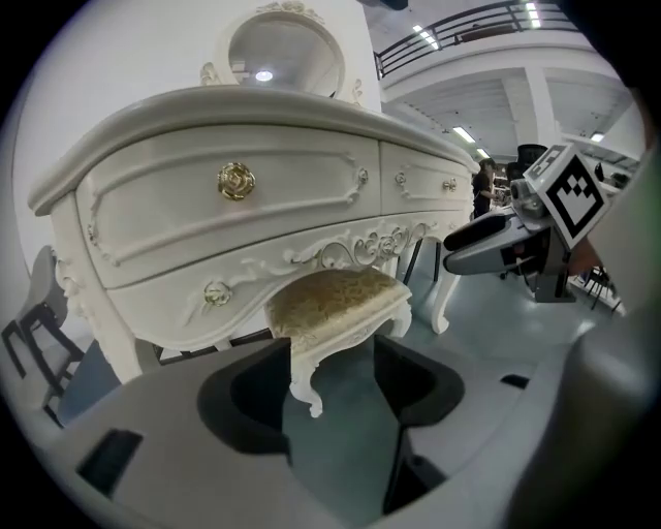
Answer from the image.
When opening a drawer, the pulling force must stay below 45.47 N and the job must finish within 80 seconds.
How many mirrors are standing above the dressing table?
There is one mirror.
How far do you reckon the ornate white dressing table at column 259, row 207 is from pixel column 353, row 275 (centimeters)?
33.1
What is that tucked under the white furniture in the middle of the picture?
It is a white stool with a patterned gold cushion.
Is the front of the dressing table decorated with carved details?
Yes, it has raised carved decoration on its front.
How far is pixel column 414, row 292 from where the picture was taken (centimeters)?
95.1
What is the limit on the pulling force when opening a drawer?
45.47 N
